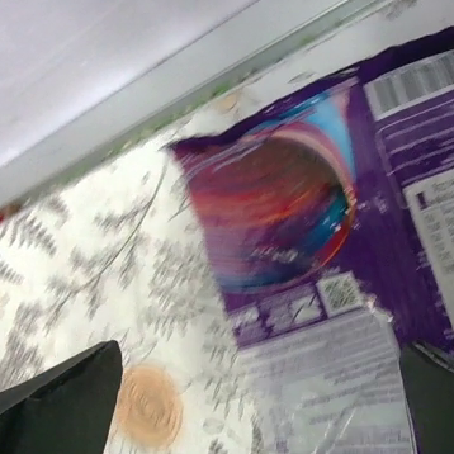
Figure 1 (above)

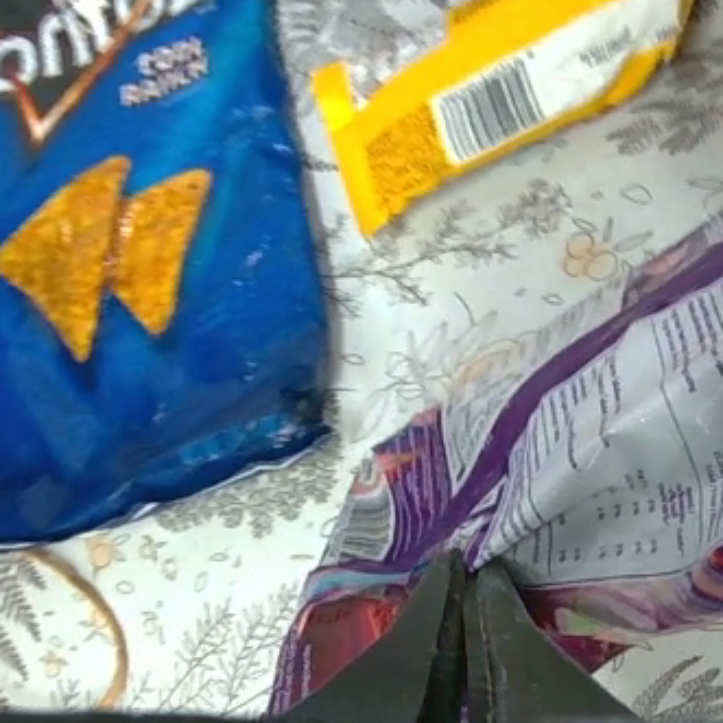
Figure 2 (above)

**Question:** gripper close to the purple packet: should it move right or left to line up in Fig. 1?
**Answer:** right

